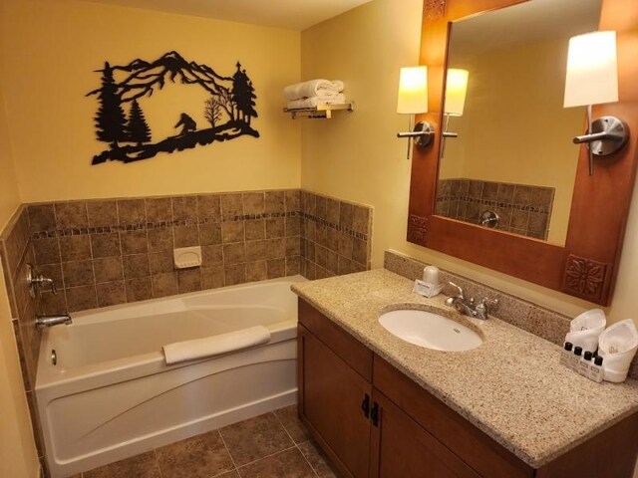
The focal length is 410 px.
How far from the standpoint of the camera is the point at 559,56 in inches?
53.6

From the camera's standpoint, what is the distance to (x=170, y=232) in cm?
272

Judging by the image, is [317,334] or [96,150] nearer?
[317,334]

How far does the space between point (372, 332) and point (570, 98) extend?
1003mm

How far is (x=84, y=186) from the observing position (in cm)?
244

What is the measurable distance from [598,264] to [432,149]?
0.84 m

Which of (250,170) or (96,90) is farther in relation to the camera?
(250,170)

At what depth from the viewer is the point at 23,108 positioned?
7.27 ft

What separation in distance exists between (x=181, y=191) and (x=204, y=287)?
70 cm

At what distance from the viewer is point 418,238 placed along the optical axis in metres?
2.00

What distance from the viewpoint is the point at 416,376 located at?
4.14 ft

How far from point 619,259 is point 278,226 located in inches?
86.8

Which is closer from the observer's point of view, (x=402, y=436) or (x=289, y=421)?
(x=402, y=436)

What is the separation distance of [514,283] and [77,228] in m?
2.38

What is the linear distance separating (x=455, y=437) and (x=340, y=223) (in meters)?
1.64

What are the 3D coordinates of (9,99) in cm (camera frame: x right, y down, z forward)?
(-165, -74, 218)

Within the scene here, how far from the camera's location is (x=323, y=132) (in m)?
2.77

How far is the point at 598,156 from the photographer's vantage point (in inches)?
49.9

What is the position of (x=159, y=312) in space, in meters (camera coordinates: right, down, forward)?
(-1.03, 0.47, 2.64)

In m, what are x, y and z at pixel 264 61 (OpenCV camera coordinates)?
(-0.37, -1.21, 2.79)

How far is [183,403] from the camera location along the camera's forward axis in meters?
2.15

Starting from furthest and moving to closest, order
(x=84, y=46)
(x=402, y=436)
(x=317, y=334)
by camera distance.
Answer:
1. (x=84, y=46)
2. (x=317, y=334)
3. (x=402, y=436)

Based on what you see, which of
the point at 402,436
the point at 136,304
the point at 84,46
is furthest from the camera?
the point at 136,304
